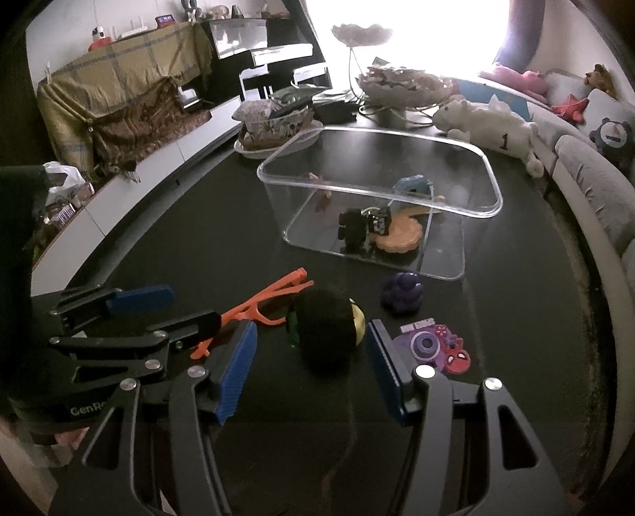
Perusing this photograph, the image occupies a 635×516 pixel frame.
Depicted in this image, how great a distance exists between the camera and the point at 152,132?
115.4 centimetres

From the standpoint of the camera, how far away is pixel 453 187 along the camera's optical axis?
27.4cm

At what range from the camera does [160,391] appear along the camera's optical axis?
0.213 feet

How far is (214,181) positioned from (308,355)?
1.365 feet

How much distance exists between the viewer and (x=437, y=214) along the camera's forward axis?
17.0 centimetres

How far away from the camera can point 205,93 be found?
4.724 feet

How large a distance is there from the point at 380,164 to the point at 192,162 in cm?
138.5

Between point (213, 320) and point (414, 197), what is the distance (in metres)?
0.17

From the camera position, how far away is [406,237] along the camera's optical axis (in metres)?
0.24

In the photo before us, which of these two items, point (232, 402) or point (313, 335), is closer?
point (232, 402)

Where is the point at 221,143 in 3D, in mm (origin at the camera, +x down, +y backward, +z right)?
(-807, -1489, -623)

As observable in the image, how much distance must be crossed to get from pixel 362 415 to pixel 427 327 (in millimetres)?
87

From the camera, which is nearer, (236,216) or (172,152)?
(236,216)

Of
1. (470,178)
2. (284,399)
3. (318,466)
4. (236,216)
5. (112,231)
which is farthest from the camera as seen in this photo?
(112,231)

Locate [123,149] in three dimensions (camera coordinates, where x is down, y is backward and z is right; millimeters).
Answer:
(-640, -1007, -1097)

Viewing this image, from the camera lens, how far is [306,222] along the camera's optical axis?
0.25m

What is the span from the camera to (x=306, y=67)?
5.690 ft

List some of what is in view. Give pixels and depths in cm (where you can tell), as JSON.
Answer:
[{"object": "clear bin", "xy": [492, 179]}, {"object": "black ball", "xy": [326, 330], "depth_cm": 15.4}]
